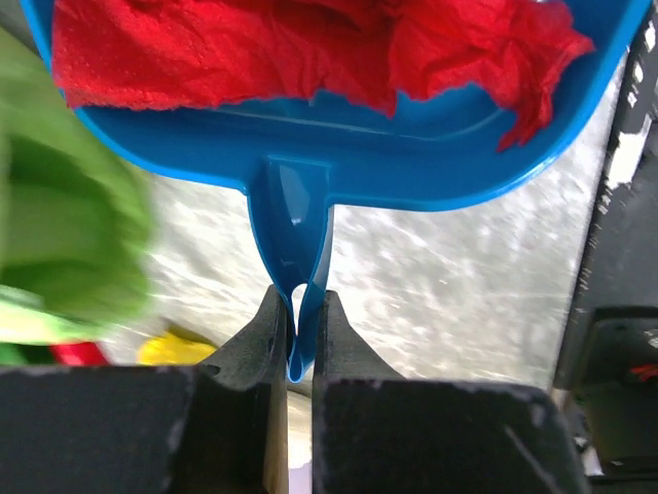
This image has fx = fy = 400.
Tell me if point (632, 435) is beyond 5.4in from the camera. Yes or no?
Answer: yes
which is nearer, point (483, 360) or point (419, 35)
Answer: Point (419, 35), by the look of it.
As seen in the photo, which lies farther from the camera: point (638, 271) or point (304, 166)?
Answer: Point (638, 271), it's more distant.
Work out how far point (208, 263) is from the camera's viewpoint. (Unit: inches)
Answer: 11.9in.
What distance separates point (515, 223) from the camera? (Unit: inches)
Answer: That's 9.1in.
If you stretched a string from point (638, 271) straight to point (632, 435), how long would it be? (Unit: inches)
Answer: Best guess: 5.3in.
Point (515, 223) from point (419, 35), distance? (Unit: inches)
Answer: The distance is about 6.9in.
